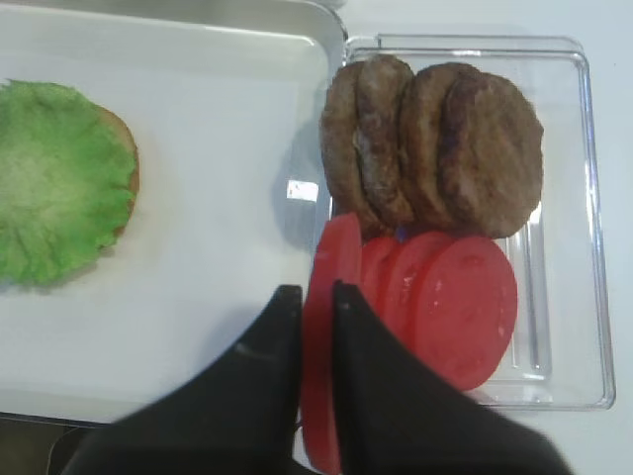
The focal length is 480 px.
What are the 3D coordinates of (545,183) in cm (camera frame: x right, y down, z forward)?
(14.2, -2.4, 30.5)

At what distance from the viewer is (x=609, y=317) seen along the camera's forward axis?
0.295m

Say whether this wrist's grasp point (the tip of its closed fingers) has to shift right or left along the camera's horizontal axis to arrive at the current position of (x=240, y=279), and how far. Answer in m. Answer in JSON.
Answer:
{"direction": "left", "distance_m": 0.047}

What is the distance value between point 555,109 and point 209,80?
0.727 feet

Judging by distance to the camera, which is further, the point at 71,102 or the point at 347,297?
the point at 71,102

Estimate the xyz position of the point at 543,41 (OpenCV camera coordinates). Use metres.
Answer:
(0.147, -0.119, 0.320)

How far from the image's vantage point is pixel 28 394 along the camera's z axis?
10.84 inches

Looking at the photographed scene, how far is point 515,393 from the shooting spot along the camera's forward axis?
0.286 metres

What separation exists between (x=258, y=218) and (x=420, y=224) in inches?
3.90

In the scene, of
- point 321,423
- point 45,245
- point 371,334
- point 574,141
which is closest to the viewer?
point 371,334

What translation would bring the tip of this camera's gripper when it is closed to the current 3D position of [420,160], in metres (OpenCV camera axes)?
(0.050, -0.056, 0.115)

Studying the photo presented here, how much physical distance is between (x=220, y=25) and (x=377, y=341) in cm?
27.7

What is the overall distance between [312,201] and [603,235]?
0.182m

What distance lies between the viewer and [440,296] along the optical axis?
0.816ft

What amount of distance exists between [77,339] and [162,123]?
0.137 metres

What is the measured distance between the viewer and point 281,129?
0.302 meters

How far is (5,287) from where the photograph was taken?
11.17 inches

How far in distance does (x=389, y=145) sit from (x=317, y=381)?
0.430ft

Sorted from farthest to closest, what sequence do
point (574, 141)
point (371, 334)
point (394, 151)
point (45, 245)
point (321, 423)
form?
1. point (574, 141)
2. point (45, 245)
3. point (394, 151)
4. point (321, 423)
5. point (371, 334)

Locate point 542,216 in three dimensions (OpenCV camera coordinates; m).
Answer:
(0.138, -0.004, 0.302)

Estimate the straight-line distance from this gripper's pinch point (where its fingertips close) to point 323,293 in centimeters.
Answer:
0.8

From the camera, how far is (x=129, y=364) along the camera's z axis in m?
0.280

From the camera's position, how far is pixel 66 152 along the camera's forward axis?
0.276 metres

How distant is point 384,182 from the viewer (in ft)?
0.727

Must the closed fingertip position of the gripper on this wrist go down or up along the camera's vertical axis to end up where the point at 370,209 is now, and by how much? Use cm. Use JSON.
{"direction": "up", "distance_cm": 3.2}

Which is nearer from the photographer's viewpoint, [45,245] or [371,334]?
[371,334]

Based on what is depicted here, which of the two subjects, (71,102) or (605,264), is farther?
(605,264)
